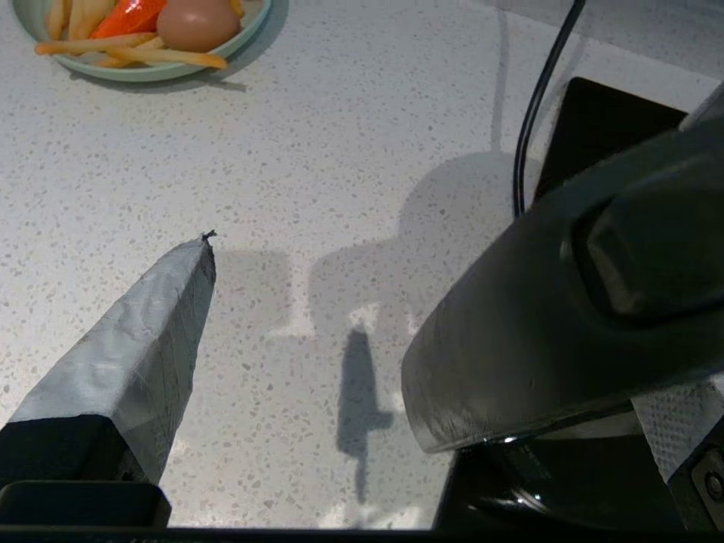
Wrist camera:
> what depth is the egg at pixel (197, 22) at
around 13.9 in
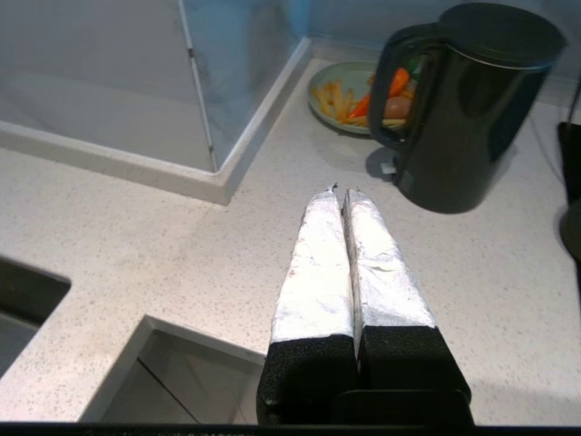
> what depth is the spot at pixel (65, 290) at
around 19.2 in
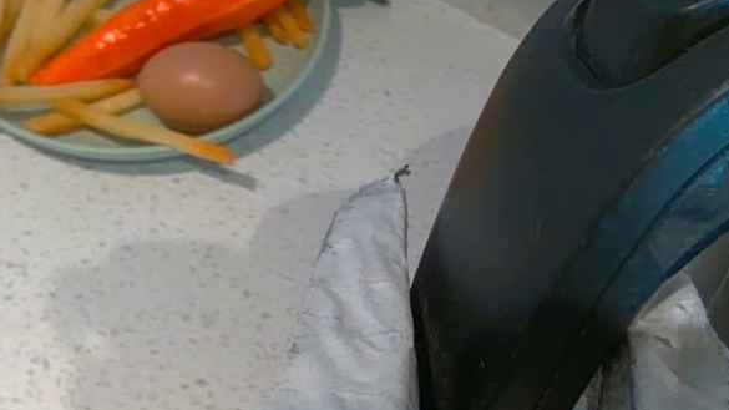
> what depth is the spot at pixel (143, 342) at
around 14.4 in
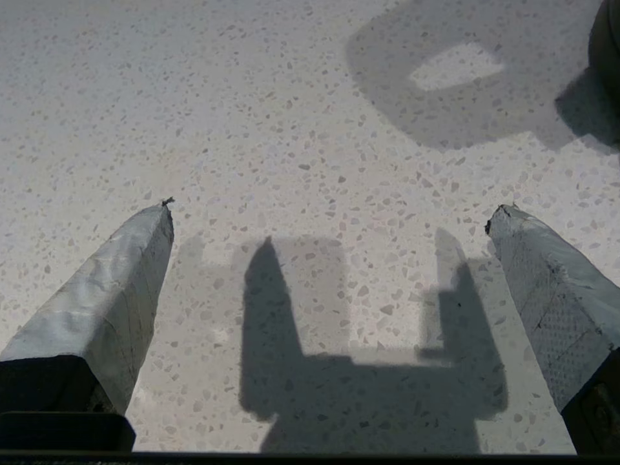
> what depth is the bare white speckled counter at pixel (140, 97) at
around 9.3 in
